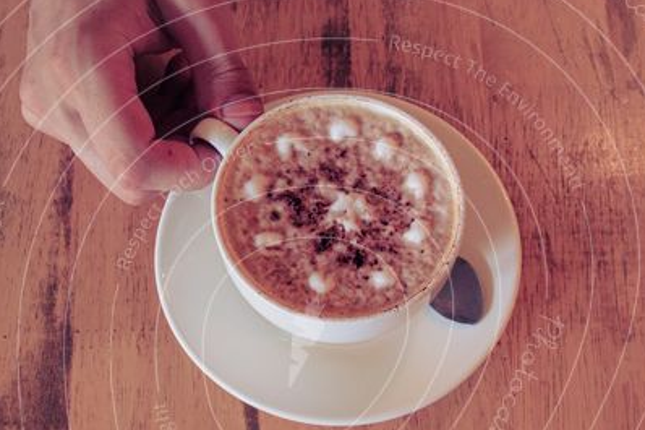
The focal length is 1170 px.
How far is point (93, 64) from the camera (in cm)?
50.0
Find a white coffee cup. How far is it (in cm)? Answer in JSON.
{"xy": [339, 323], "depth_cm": 44.6}
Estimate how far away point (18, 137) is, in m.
0.525
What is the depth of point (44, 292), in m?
0.512
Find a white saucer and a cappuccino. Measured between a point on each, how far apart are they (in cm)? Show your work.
White saucer: at (337, 367), depth: about 47.4 cm
Cappuccino: at (339, 206), depth: about 47.6 cm
Gap across the image: about 6.5 cm
Depth gap = 47.6 - 47.4 = 0.2 cm
Straight-line distance = sqrt(gap across the image^2 + depth gap^2) = sqrt(6.5^2 + 0.2^2) = 6.5 cm
